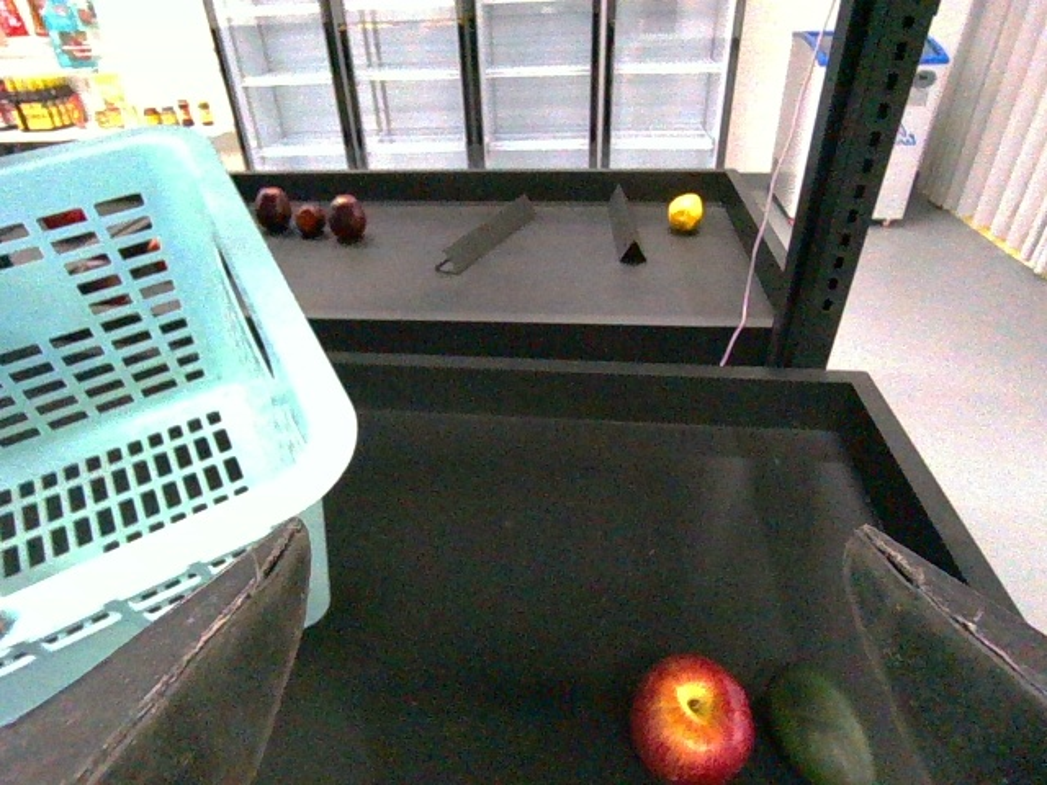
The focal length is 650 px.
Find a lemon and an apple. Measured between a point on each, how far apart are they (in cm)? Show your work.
Lemon: at (684, 210), depth ≈ 126.4 cm
Apple: at (691, 720), depth ≈ 42.1 cm
Offset across the image ≈ 61.3 cm
Depth offset = 126.4 - 42.1 = 84.3 cm
Straight-line distance = √(offset across the image² + depth offset²) = √(61.3² + 84.3²) = 104.2 cm
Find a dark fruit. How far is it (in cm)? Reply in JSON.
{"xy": [818, 733], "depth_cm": 42.6}
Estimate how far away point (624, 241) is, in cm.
120.0
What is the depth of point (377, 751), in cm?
46.1
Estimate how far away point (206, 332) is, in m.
0.446
